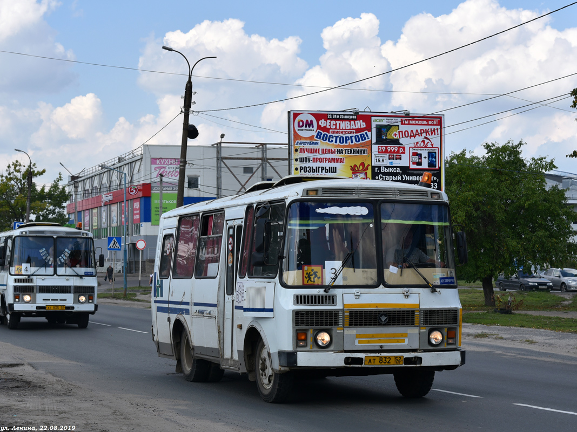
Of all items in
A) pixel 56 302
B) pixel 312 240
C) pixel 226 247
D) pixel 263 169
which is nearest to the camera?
pixel 312 240

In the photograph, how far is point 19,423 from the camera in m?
8.65

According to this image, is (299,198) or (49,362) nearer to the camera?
(299,198)

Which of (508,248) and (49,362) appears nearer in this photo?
(49,362)

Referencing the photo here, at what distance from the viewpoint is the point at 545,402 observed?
10531 mm

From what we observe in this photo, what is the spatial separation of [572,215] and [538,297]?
515 inches

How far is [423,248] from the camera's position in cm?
1011

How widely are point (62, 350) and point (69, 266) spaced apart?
5824 mm

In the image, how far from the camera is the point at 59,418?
9054mm

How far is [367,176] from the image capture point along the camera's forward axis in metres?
32.2

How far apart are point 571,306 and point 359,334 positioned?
31.5 m

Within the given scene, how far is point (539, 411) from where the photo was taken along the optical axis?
971 cm

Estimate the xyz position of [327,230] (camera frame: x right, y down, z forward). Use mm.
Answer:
(466, 176, 9831)

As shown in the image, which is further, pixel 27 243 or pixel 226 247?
pixel 27 243

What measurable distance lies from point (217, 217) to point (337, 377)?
339 cm

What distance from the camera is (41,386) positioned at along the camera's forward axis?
11911mm

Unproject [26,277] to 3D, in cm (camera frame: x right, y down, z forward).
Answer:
(-739, 174, 2311)

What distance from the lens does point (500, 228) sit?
33.9 m

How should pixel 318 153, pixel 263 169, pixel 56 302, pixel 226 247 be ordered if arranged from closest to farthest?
1. pixel 226 247
2. pixel 56 302
3. pixel 318 153
4. pixel 263 169

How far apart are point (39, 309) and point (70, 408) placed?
14.0 metres

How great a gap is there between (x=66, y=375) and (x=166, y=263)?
8.07ft

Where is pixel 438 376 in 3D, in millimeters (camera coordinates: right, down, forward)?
(2498, 2673, 13549)

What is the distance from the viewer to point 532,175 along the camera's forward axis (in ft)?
112
